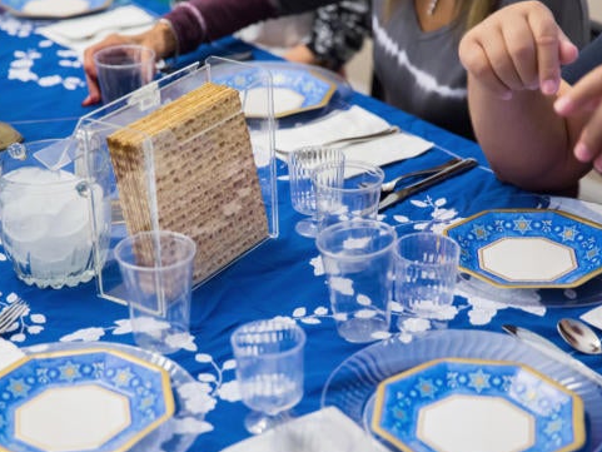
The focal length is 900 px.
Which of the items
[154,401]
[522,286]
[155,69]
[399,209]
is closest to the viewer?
[154,401]

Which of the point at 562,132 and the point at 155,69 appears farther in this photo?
the point at 155,69

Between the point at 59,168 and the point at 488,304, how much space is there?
582mm

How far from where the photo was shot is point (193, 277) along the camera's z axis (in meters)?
1.16

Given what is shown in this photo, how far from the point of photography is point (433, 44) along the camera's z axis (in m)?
1.82

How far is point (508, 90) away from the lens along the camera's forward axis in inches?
50.1

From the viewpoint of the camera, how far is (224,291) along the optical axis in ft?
3.78

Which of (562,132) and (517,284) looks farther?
(562,132)

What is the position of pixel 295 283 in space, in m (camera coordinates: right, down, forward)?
(-0.01, 0.07, 1.17)

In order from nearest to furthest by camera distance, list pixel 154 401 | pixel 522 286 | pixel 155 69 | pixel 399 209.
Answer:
pixel 154 401 < pixel 522 286 < pixel 399 209 < pixel 155 69

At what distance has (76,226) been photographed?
113 centimetres

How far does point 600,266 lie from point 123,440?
0.65 m

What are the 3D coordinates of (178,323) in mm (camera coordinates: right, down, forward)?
(-143, 114, 1051)

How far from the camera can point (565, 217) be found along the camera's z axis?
129cm

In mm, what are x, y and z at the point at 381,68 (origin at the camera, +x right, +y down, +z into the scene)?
(179, -352, 2020)

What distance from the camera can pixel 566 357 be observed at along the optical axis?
100 centimetres

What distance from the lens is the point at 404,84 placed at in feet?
6.27

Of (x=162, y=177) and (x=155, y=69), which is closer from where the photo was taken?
(x=162, y=177)

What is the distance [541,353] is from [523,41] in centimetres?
42

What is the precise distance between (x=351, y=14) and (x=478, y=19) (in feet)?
2.68

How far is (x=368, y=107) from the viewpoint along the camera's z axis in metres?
1.67

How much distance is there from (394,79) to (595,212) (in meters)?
0.75

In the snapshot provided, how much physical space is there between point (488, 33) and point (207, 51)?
874 mm
